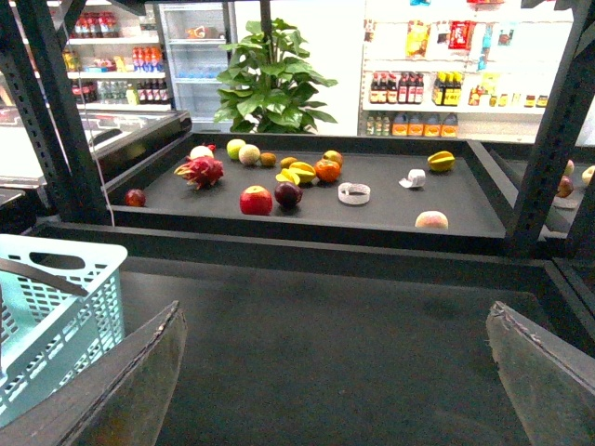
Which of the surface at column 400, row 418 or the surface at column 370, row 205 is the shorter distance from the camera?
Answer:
the surface at column 400, row 418
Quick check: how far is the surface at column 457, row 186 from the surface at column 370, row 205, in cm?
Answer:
about 32.1 cm
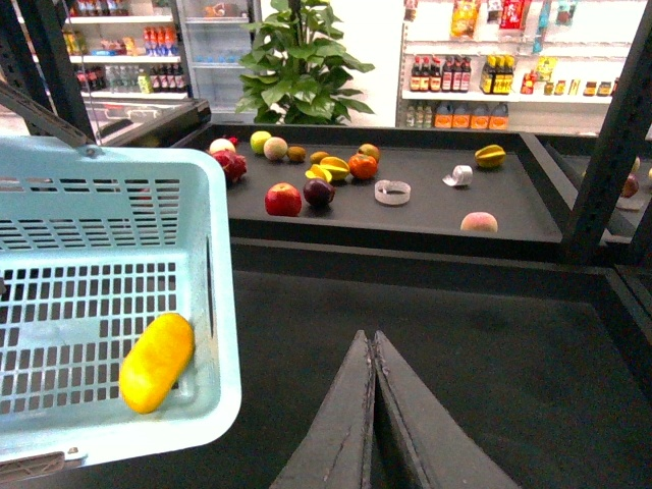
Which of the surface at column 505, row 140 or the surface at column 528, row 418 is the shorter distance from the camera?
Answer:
the surface at column 528, row 418
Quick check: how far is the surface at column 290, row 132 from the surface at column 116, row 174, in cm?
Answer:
about 118.4 cm
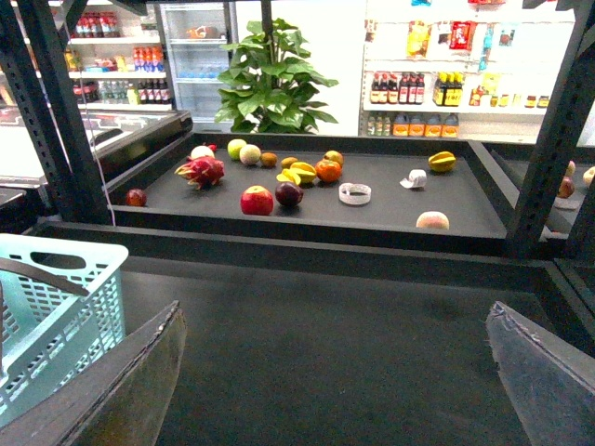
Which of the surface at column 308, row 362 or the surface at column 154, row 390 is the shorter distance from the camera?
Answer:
the surface at column 154, row 390
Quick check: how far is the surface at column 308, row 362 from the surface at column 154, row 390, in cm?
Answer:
about 57.7 cm
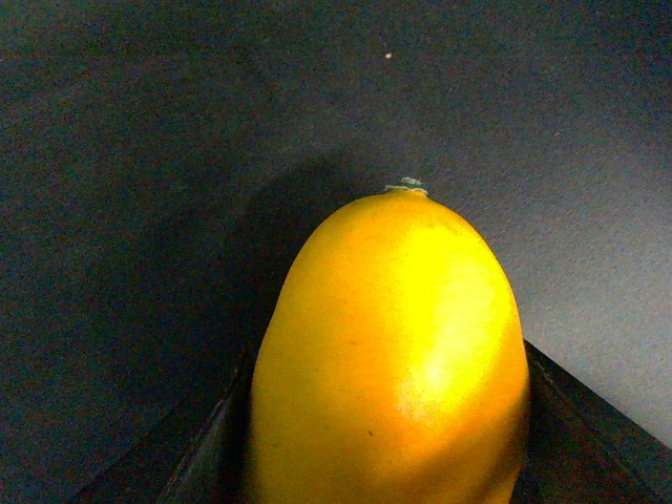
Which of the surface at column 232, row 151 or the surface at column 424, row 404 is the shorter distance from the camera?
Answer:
the surface at column 424, row 404
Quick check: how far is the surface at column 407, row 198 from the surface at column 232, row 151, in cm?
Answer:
about 6.3 cm
